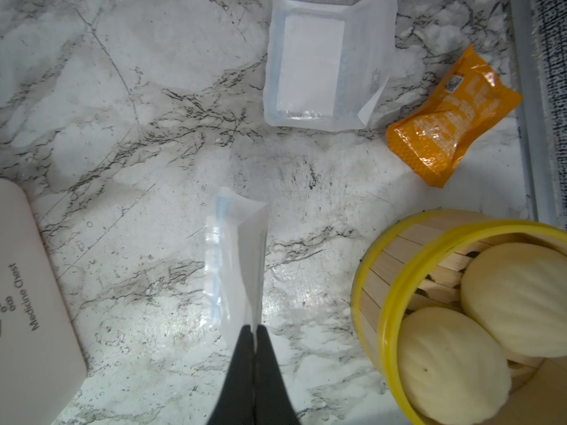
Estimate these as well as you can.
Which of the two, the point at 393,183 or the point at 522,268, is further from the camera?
The point at 393,183
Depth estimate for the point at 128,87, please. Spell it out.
Twenty centimetres
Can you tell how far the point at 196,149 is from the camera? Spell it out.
Twenty-one centimetres
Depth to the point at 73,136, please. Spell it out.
Twenty centimetres
